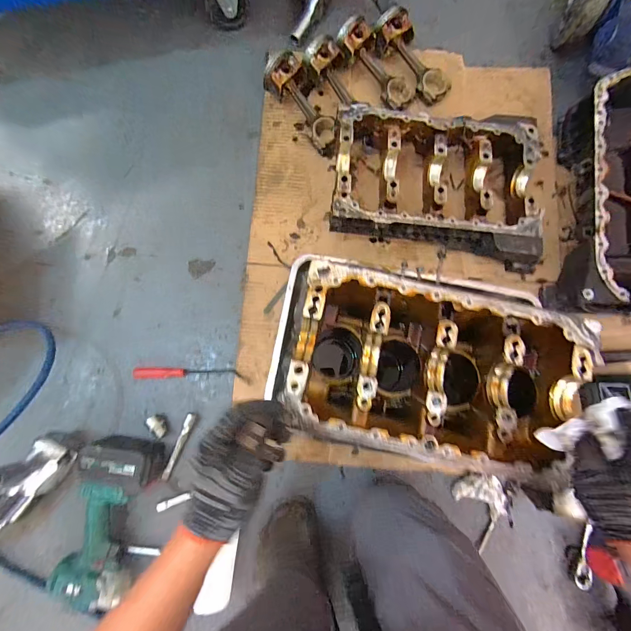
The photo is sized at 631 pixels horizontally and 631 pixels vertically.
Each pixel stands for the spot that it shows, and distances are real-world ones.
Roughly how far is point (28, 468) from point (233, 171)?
0.655 metres

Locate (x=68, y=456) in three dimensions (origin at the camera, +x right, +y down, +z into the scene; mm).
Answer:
(-431, 248, 570)

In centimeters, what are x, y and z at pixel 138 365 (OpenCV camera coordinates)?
(-35.2, 10.0, 65.1)

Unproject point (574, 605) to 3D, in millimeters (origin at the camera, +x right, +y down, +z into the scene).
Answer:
(488, 546, 572)

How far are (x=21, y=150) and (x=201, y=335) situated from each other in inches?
23.58

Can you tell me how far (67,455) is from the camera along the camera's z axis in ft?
1.862

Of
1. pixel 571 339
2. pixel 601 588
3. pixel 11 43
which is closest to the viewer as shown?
pixel 571 339

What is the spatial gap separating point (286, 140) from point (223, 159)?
146 millimetres

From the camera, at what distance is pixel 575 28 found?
712mm

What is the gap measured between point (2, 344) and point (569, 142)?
1.262m

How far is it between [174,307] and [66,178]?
1.290ft

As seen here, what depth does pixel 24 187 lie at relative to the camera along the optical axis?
71.9cm

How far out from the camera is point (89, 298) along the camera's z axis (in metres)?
0.682

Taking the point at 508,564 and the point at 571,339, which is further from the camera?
the point at 508,564

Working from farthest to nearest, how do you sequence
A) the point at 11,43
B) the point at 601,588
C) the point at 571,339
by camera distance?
1. the point at 11,43
2. the point at 601,588
3. the point at 571,339

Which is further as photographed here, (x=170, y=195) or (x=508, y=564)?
(x=170, y=195)

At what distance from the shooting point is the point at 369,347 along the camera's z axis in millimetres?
452

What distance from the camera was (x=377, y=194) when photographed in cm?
68.8

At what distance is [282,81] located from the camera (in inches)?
27.45

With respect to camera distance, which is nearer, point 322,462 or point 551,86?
point 322,462

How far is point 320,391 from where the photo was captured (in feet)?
1.633

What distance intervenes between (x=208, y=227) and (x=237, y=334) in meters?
0.242

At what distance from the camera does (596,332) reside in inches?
16.82
